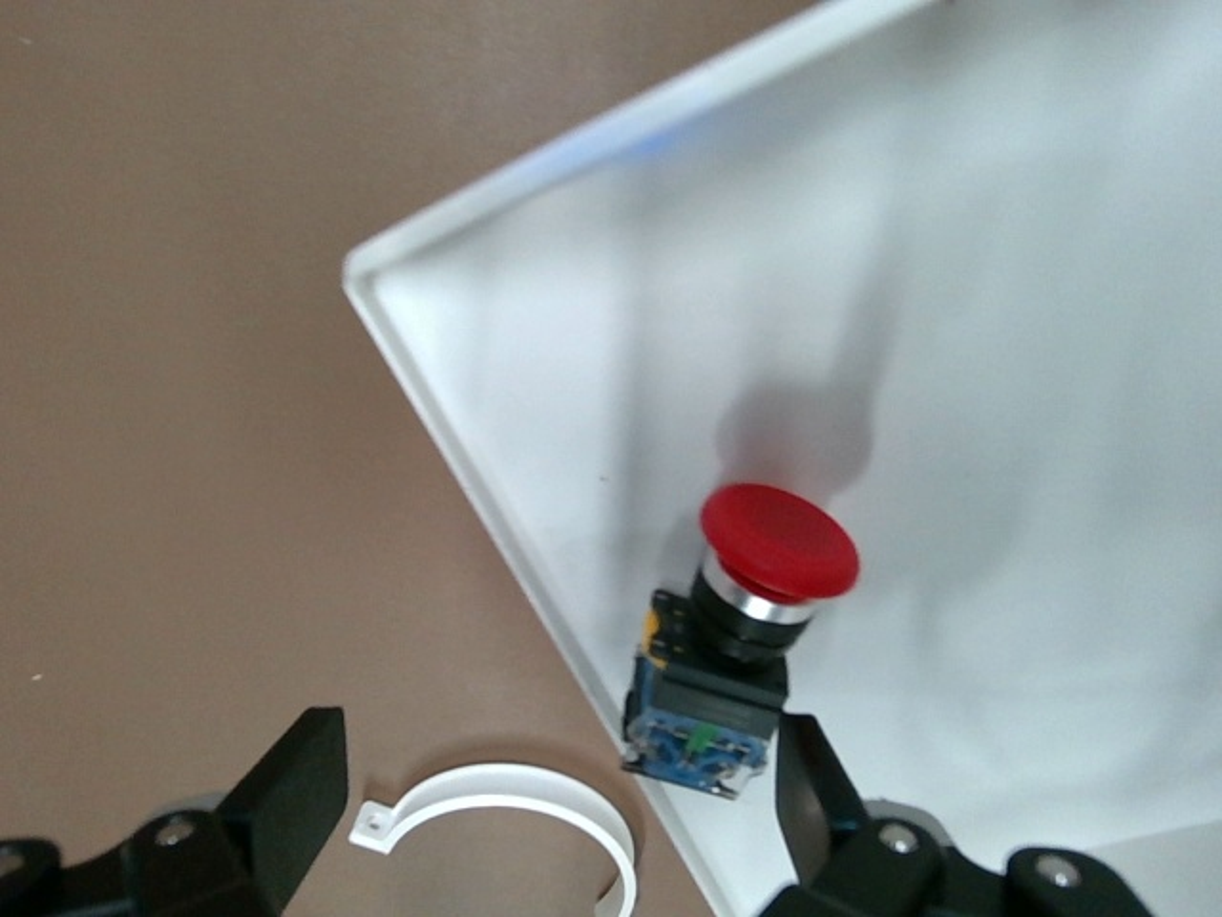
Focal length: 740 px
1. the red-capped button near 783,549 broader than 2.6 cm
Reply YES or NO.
YES
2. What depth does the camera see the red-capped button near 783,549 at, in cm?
~16.7 cm
